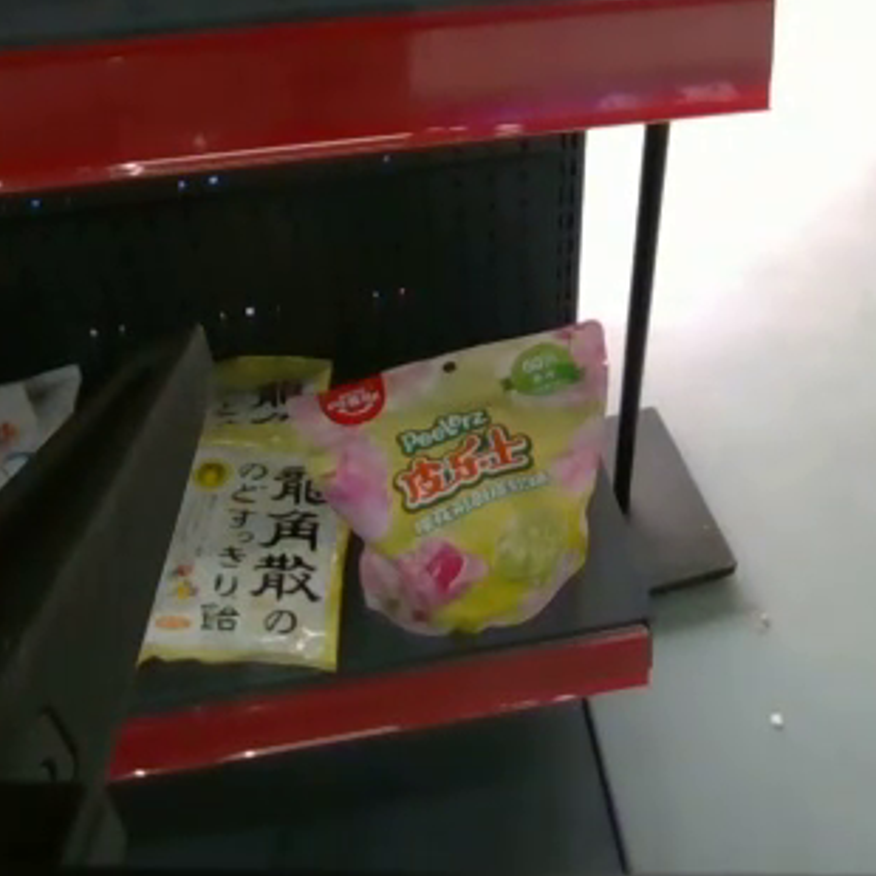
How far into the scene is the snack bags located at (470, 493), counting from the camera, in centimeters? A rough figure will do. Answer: 54
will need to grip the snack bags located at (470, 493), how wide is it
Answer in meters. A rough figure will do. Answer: 0.15
